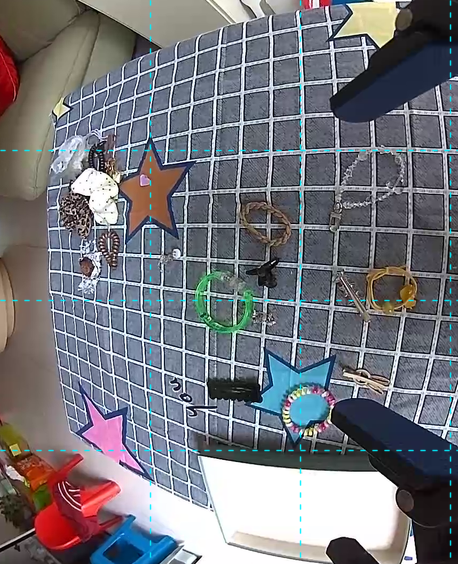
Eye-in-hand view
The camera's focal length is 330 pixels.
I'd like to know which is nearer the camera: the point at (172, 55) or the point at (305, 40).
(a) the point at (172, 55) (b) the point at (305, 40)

(b) the point at (305, 40)

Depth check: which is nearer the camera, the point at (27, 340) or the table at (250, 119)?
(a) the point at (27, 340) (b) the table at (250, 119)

(b) the table at (250, 119)

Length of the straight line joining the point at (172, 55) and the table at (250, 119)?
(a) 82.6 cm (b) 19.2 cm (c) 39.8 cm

(b) 19.2 cm

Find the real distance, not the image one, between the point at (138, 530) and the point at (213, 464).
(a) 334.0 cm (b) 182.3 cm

(b) 182.3 cm

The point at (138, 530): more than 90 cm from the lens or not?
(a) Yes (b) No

(a) Yes

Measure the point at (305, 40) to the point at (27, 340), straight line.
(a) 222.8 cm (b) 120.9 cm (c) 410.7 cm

(a) 222.8 cm

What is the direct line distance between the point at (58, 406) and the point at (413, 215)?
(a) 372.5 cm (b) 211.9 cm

(b) 211.9 cm

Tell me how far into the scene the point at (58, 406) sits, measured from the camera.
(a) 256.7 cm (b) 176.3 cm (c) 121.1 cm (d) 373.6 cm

(b) 176.3 cm

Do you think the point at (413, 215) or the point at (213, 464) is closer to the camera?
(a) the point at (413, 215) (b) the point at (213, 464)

(a) the point at (413, 215)

